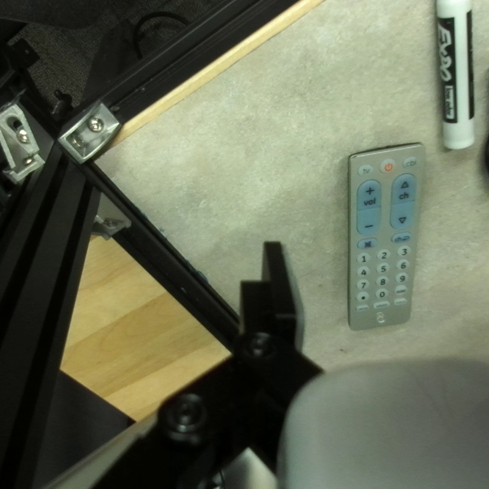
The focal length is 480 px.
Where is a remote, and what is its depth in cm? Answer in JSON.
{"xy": [385, 169], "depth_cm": 30.7}
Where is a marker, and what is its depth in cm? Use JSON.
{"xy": [463, 85], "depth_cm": 28.0}
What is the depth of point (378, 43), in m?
0.279
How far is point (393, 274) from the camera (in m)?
0.354
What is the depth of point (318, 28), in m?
0.270
